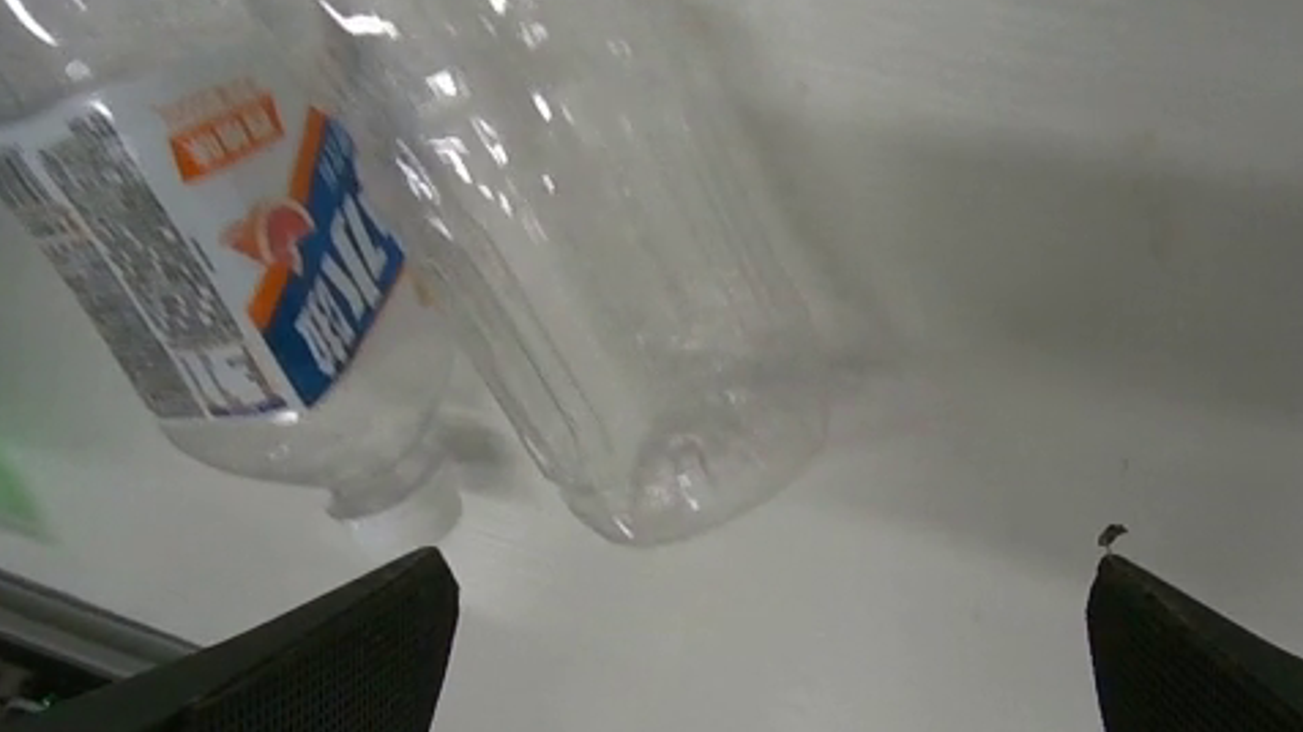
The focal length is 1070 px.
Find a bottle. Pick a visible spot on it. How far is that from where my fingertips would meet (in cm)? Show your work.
Where the fingertips would meet: at (766, 572), depth: about 14.9 cm
Bottle: at (151, 129), depth: about 19.9 cm
Forward = object depth - fingertip depth = 19.9 - 14.9 = 5.0 cm
Right of the fingertips: about -11.8 cm
Down from the fingertips: about -7.8 cm
Distance = sqrt(forward^2 + right^2 + down^2) = sqrt(5.0^2 + (-11.8)^2 + (-7.8)^2) = 15.0 cm
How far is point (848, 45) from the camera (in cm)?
19.9
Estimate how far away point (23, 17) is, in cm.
19.5
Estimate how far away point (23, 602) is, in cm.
50.2
